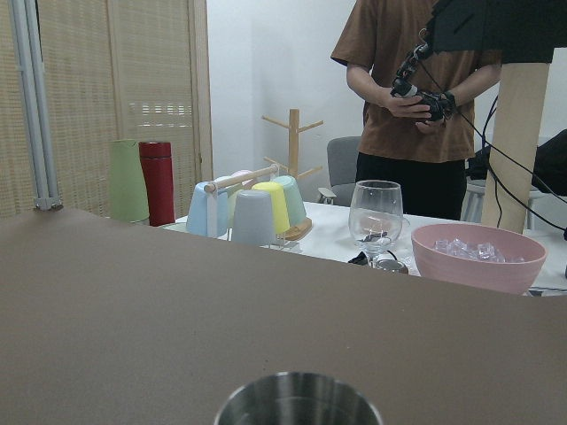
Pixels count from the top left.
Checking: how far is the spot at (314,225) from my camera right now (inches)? 41.9 in
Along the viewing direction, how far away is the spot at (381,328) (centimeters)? 38.3 cm
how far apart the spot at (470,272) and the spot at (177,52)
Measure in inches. 63.3 in
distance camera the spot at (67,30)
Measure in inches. 50.6 in
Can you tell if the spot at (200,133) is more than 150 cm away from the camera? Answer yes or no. yes
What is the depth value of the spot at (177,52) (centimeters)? 178.1 cm
